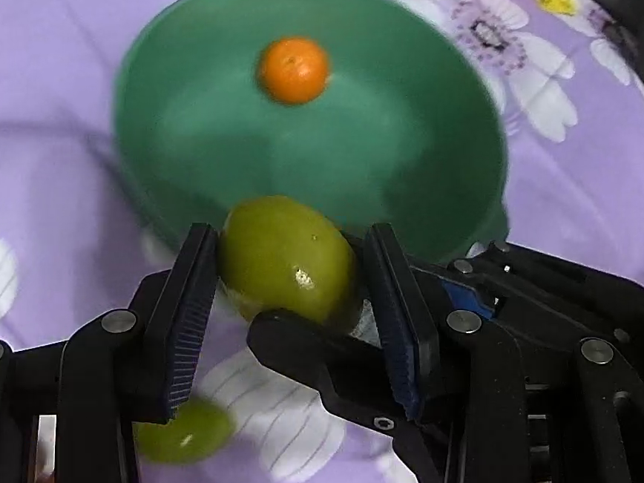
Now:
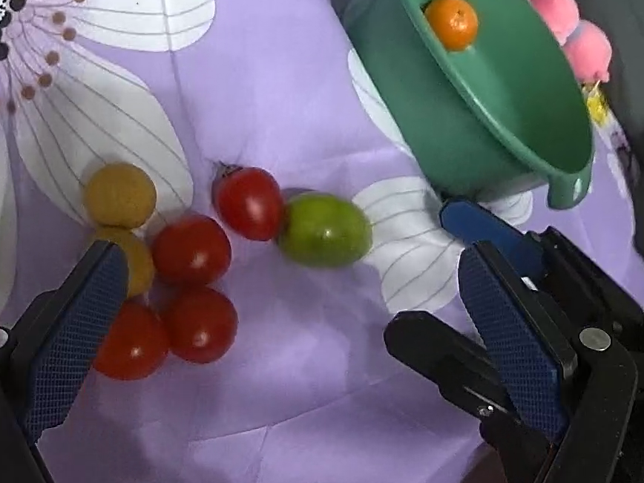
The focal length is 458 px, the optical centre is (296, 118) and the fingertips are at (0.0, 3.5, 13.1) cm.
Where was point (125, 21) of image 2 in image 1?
out of view
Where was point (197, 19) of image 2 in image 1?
[7, 276]
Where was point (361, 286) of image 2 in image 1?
[247, 458]
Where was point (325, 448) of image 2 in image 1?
out of view
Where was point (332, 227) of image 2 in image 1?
[189, 429]
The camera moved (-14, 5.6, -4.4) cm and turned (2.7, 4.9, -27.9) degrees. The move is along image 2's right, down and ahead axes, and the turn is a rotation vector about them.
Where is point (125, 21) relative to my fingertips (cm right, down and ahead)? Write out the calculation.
Same point in image 1: out of view, so can't triangulate
Estimated depth ~ 20.0 cm
Right of the camera ~ -8.0 cm
Down from the camera ~ -4.6 cm
From the fingertips = (right, down, depth) - fingertips = (-8.0, -4.6, 20.0) - (0.0, 3.5, 13.1) = (-8.0, -8.1, 6.9) cm
Would the fingertips close on that exact spot? no
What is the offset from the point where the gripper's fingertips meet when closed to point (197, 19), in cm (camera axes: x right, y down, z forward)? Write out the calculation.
Same point in image 1: (7, 276)
Lens distortion: too large to triangulate
Estimated depth ~ 22.0 cm
Right of the camera ~ -4.9 cm
Down from the camera ~ -4.9 cm
From the fingertips = (right, down, depth) - fingertips = (-4.9, -4.9, 22.0) - (0.0, 3.5, 13.1) = (-4.9, -8.4, 8.9) cm
Would the fingertips close on that exact spot? no
